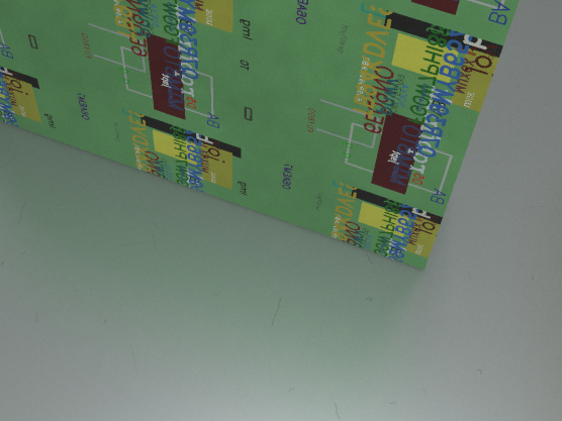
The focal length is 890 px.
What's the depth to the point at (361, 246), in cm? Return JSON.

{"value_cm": 44.8}

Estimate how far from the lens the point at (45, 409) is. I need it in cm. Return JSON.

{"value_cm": 39.4}

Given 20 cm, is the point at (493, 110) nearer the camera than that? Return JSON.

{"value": false}

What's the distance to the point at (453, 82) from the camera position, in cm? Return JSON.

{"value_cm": 33.7}

